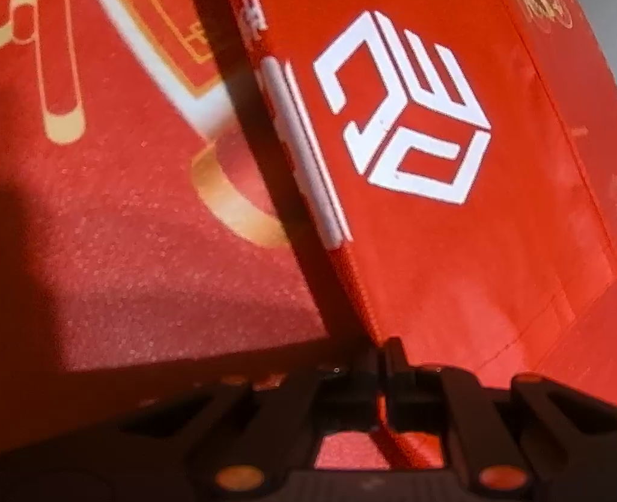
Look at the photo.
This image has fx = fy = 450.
What's the distance between the spot at pixel 179,489 and the spot at pixel 422,393? (in meters) 0.058
Which is at a greater distance from the camera, the spot at pixel 14,257 or the spot at pixel 179,489? spot at pixel 14,257
closer one? the spot at pixel 238,186 / the spot at pixel 422,393 spot at pixel 422,393
Hey, which is nearer the camera, the spot at pixel 151,154 or the spot at pixel 537,154? spot at pixel 151,154
